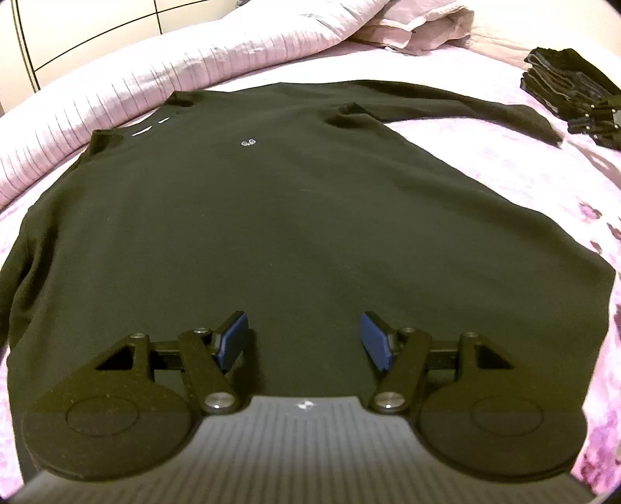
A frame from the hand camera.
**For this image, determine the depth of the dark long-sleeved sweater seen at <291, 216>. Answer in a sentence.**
The dark long-sleeved sweater seen at <291, 216> lies at roughly 23.0 centimeters from the camera.

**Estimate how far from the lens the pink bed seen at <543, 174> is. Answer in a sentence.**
The depth of the pink bed seen at <543, 174> is 26.3 centimeters.

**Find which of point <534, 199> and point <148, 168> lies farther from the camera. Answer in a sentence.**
Of the pair point <534, 199> and point <148, 168>, the one farther out is point <148, 168>.

